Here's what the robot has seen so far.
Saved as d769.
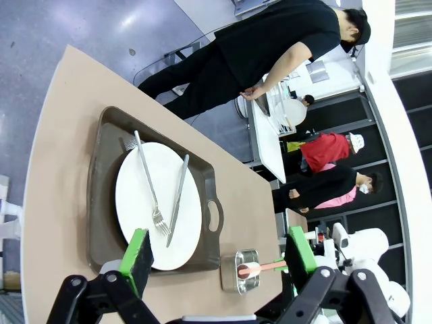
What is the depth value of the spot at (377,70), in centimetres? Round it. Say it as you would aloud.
three hundred twenty-one centimetres
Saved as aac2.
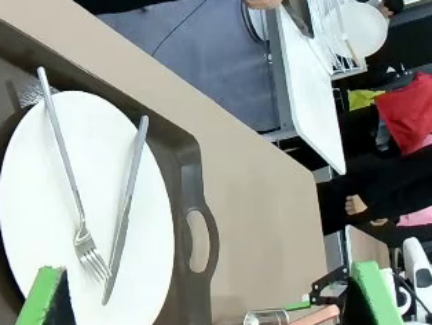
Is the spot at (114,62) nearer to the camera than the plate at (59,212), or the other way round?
the plate at (59,212)
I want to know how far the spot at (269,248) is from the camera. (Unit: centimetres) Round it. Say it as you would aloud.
ninety-two centimetres
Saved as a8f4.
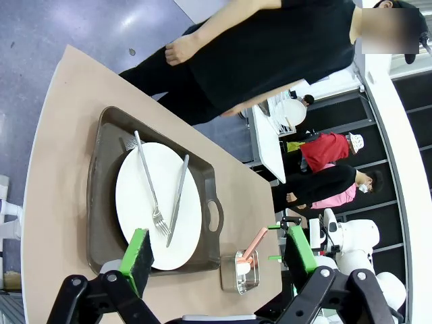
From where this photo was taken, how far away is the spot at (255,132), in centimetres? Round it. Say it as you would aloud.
one hundred forty-three centimetres
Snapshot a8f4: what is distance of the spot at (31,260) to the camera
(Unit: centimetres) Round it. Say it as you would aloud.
twenty-four centimetres
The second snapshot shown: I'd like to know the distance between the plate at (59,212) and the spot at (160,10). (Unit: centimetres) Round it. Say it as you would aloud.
two hundred ten centimetres
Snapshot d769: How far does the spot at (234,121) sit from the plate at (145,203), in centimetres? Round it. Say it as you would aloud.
two hundred eighty-five centimetres
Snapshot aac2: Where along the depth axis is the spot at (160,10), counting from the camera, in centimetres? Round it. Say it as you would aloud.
two hundred thirty-eight centimetres
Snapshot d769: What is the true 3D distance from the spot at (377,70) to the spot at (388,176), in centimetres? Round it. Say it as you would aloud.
one hundred seventy-two centimetres
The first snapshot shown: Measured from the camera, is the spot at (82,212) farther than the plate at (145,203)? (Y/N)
N
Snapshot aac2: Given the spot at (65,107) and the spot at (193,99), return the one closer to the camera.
the spot at (65,107)
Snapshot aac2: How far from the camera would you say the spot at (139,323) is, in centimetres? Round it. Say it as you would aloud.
forty-nine centimetres
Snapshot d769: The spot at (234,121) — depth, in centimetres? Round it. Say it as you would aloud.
three hundred nineteen centimetres
